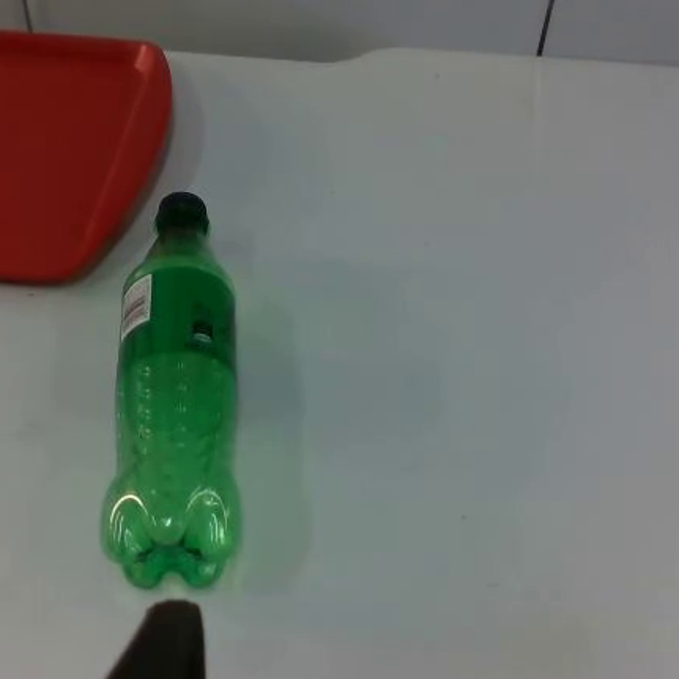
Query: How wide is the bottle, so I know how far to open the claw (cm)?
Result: 5.6 cm
